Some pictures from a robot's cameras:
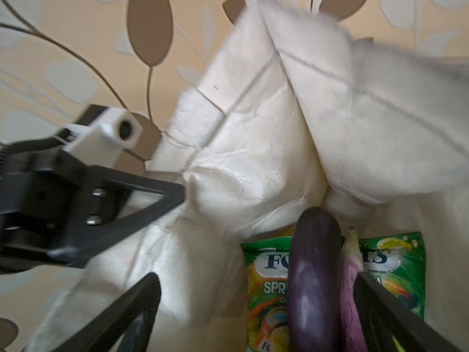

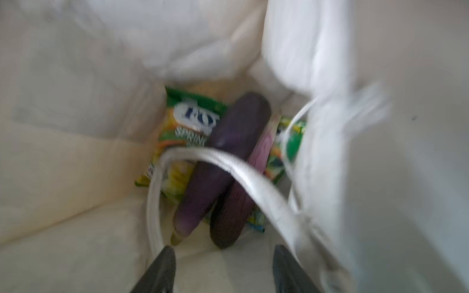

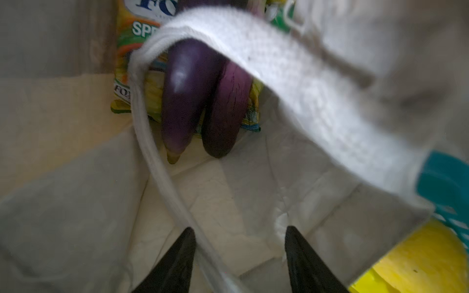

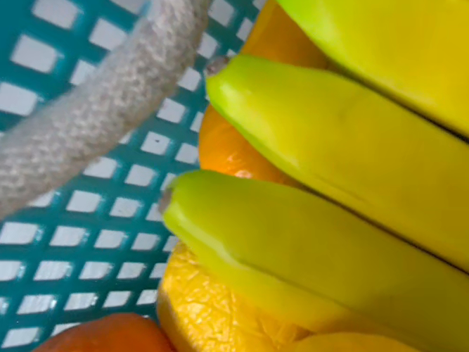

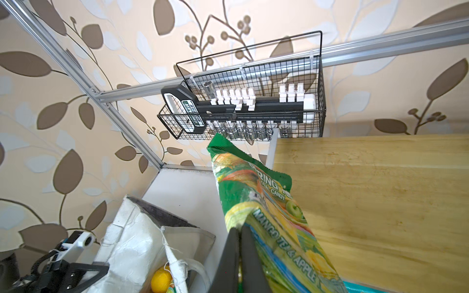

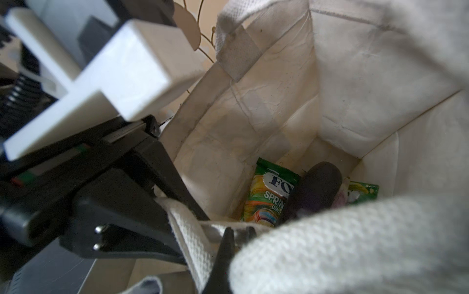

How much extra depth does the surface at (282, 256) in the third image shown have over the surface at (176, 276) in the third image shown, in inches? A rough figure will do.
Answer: Around 3 inches
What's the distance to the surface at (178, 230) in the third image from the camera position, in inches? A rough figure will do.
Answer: Around 5 inches
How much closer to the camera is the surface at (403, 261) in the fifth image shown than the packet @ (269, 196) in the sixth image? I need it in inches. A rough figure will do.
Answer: 4 inches
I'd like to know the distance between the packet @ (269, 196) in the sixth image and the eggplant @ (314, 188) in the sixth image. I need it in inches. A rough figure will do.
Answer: Around 3 inches
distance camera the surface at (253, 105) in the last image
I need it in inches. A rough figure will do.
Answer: Around 8 inches
